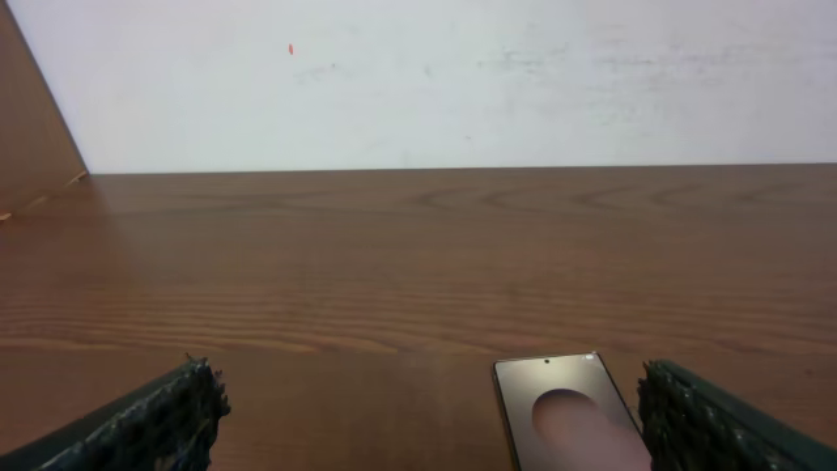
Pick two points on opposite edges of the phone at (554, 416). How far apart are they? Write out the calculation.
Actual span ~ 8.0 cm
Endpoints: (505, 421), (629, 410)
Span in pixels = sqrt((629 - 505)**2 + (421 - 410)**2) = 124 px
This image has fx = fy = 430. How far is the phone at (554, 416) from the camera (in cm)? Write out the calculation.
Depth = focal length * actual span / span in pixels = 430 * 8.0 / 124 = 27.7 cm
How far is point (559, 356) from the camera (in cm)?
31.2
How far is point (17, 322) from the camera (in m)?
0.37
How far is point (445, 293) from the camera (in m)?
0.38
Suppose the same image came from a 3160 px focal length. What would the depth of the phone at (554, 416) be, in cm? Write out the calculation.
Depth = focal length * actual span / span in pixels = 3160 * 8.0 / 124 = 203.9 cm
